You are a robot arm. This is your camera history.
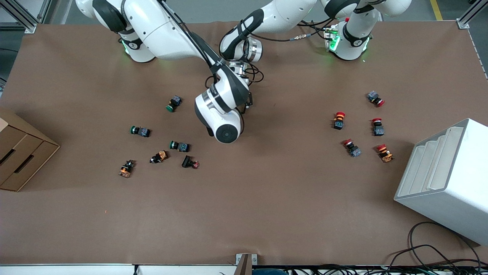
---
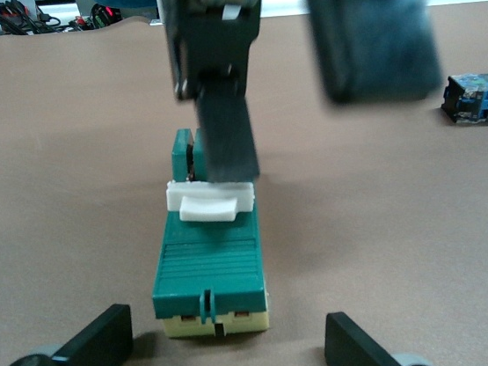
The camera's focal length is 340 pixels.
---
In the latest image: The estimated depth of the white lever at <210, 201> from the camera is 0.146 meters.
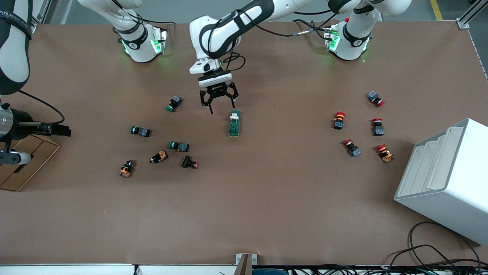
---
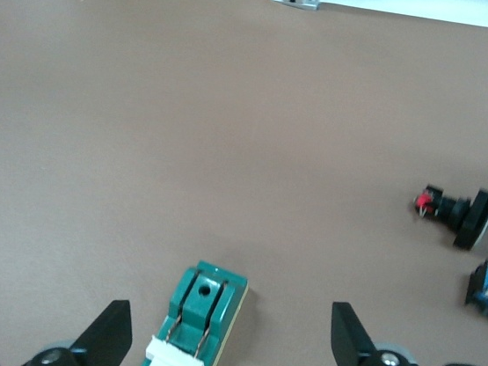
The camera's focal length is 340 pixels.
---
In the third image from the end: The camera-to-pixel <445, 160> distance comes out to 0.238 meters.
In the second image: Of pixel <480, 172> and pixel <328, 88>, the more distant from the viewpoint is pixel <480, 172>.
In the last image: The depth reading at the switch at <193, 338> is 0.236 meters.
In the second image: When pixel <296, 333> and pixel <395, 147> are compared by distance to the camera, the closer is pixel <296, 333>.
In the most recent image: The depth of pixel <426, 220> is 0.328 meters.
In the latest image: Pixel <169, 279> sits 0.297 meters from the camera.
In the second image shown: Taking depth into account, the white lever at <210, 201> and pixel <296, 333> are 0.067 meters apart.
